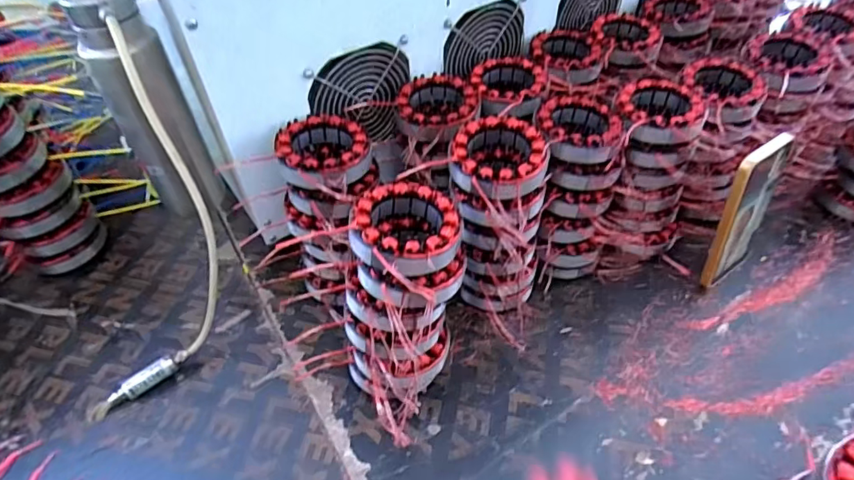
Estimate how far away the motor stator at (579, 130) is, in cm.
50.6
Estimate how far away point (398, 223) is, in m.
0.38
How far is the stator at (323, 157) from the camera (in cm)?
47.5
